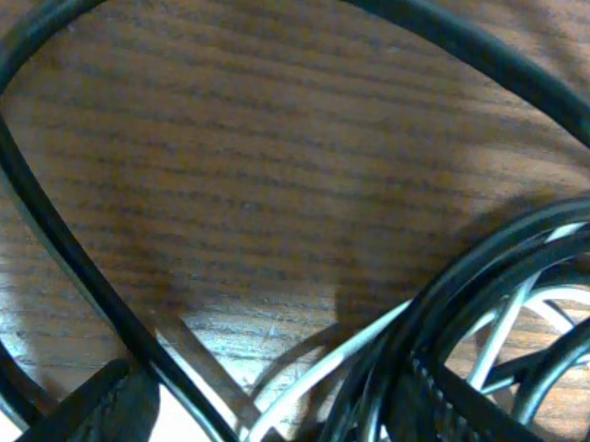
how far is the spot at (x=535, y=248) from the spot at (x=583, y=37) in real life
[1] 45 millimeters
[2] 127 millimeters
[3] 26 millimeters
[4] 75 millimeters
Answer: 1
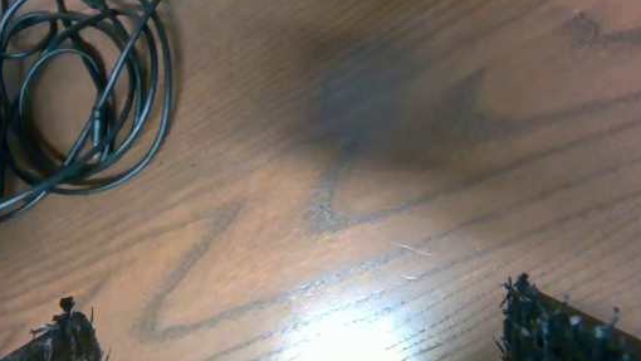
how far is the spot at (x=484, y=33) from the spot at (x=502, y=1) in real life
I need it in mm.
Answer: 19 millimeters
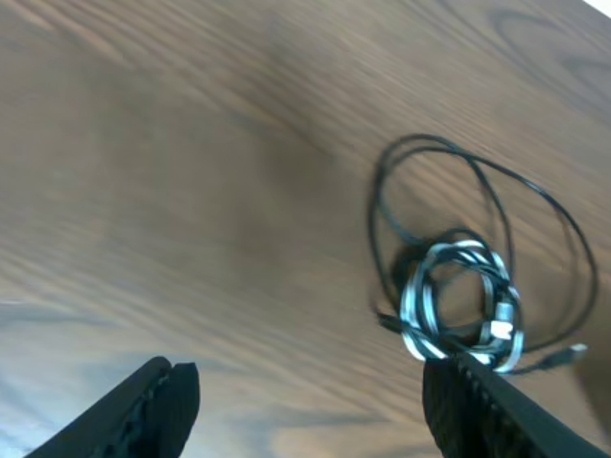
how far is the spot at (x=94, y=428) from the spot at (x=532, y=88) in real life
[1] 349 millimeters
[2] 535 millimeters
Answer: 2
